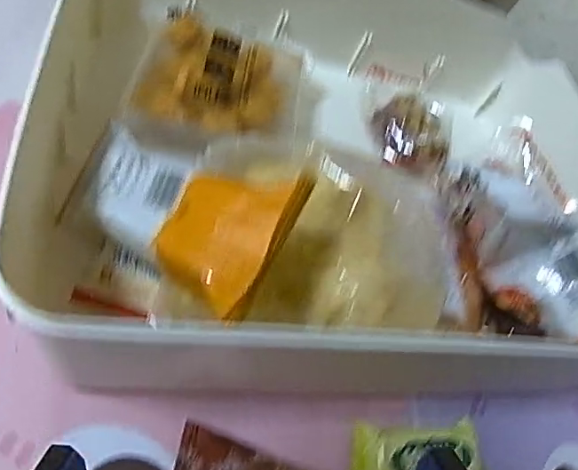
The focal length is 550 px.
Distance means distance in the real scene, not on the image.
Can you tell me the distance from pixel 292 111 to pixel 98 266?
0.129 meters

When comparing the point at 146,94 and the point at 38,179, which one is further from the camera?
the point at 146,94

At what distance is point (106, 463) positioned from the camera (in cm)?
19.5

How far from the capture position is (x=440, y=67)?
0.375m

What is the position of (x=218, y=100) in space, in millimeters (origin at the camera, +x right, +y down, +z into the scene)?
(-33, -65, 259)

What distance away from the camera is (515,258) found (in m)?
0.265

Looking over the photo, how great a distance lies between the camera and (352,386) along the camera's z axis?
0.223 meters

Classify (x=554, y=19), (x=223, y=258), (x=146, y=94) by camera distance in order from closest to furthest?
(x=223, y=258) < (x=146, y=94) < (x=554, y=19)

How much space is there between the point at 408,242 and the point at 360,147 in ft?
0.442

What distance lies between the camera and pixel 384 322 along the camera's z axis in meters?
0.200

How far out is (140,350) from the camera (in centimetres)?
15.7

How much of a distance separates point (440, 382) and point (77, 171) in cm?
19.6

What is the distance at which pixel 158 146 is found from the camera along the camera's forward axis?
0.239 meters

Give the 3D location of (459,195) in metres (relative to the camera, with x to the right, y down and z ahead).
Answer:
(0.099, -0.025, 0.310)

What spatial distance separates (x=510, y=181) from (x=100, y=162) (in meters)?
0.195

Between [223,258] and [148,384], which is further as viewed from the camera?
[148,384]

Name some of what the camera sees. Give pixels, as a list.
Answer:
- white bin [337,366]
- green packet [404,466]

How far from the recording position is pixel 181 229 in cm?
17.5
